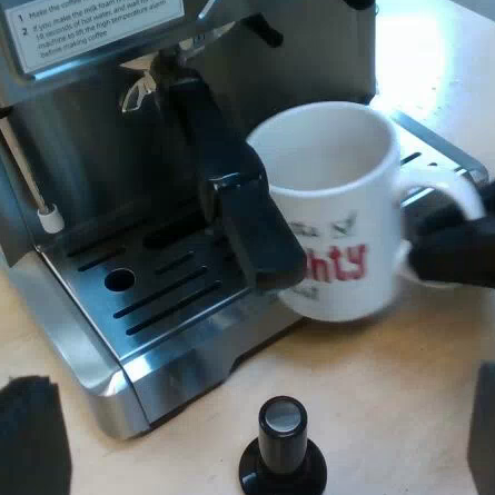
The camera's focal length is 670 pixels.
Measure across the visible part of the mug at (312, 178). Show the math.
True span ≈ 10.5 cm
Endpoints: (261, 125), (396, 263)
Apparent span = √((396 - 261)² + (263 - 125)²) = 193 px
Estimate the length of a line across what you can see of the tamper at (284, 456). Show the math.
True span ≈ 4.6 cm
Endpoints: (240, 474), (315, 445)
Apparent span = √((315 - 240)² + (474 - 445)²) = 80 px
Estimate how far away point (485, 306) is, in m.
0.468
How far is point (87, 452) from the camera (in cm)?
39.8
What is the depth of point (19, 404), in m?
0.102
